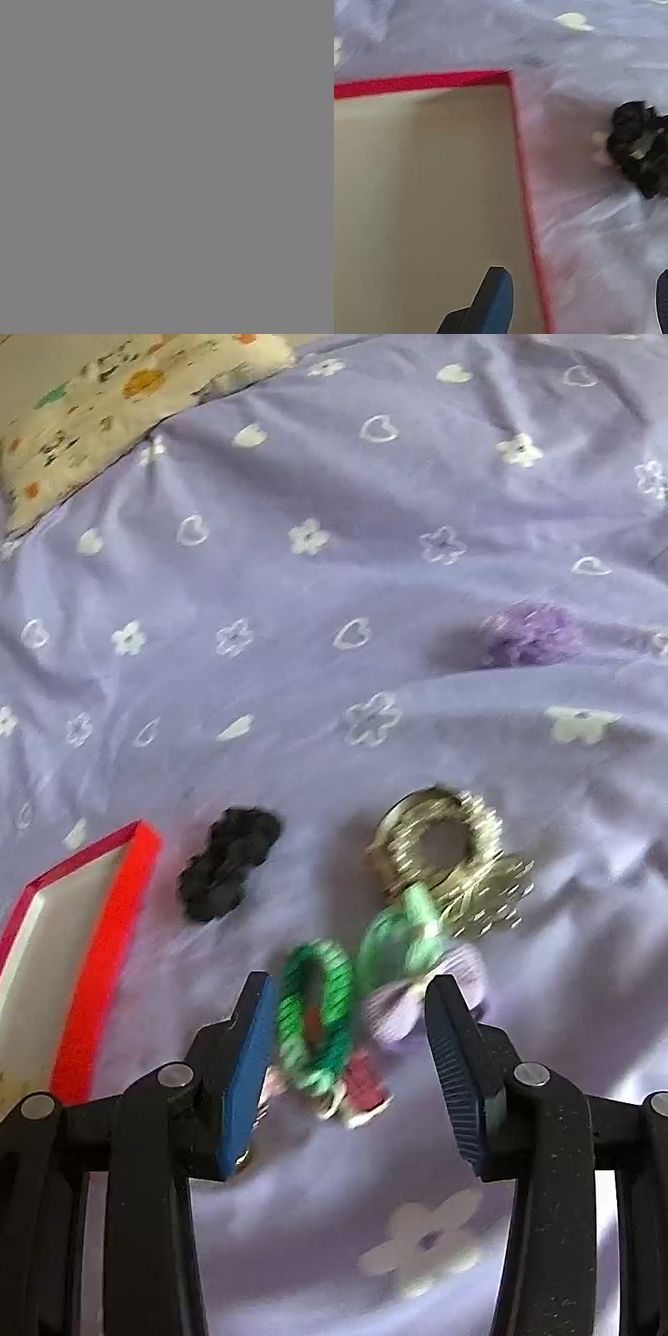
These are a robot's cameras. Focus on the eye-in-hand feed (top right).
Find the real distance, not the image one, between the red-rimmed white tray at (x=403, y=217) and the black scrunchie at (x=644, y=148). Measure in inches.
About 6.4 in.
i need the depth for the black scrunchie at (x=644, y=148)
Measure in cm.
About 24.7 cm.
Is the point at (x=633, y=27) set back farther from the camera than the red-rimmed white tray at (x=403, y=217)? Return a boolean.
True
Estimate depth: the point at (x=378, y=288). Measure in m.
About 0.209 m.
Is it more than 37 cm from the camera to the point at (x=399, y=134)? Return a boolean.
False
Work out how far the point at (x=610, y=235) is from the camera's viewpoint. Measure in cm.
About 23.2 cm.
